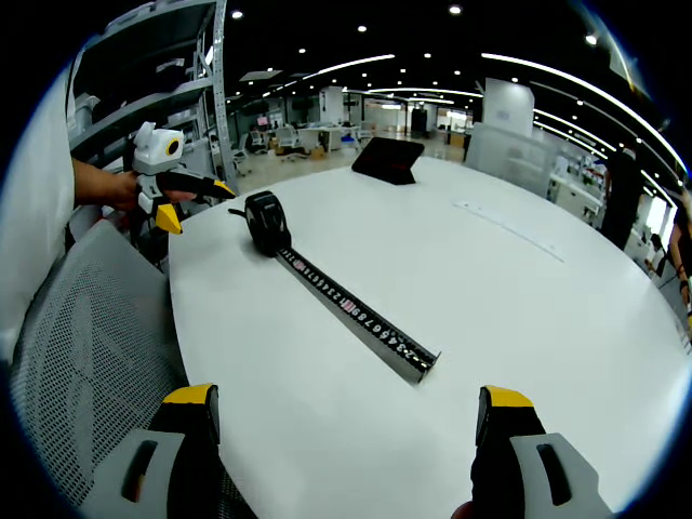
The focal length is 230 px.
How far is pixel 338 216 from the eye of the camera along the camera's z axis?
41.3 centimetres

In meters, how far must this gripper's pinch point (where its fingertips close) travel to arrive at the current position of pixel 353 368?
0.066

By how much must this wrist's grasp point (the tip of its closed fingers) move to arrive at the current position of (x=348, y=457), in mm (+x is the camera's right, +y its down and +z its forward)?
(-5, 71, 1)

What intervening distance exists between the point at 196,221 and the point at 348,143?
507.3 centimetres

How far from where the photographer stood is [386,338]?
0.197m

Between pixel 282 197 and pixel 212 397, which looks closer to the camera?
pixel 212 397

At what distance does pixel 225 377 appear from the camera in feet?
0.570

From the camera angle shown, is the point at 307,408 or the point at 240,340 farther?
the point at 240,340

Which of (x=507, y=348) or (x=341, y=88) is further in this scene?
(x=341, y=88)

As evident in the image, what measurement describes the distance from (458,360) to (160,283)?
1.399 ft

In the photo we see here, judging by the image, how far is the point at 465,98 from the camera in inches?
165.61

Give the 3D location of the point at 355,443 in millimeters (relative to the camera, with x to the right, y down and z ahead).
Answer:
(4, 125, 136)

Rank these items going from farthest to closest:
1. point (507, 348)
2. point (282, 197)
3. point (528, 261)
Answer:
point (282, 197) > point (528, 261) > point (507, 348)

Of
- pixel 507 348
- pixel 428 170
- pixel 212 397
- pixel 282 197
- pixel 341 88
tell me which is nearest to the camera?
pixel 212 397

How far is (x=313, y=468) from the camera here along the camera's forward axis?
11.9cm

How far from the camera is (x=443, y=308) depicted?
0.783 ft

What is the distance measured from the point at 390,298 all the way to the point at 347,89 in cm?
668.6

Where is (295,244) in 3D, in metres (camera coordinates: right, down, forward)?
(-0.083, -0.045, 0.343)

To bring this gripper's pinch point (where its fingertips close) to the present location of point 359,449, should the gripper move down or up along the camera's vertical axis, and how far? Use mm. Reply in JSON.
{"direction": "down", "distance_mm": 67}

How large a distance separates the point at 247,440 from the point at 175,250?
39.1 centimetres

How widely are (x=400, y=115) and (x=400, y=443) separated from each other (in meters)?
6.518

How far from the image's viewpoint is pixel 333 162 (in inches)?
146.57

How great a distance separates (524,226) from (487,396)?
19.64 inches

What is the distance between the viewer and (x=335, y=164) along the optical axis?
3600 mm

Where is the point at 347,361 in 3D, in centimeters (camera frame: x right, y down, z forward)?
(-0.2, 7.8, 19.3)

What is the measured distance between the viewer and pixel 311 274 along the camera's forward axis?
0.901 feet

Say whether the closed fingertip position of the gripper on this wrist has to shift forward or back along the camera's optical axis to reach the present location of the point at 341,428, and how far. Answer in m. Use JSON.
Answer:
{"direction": "forward", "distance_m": 0.020}
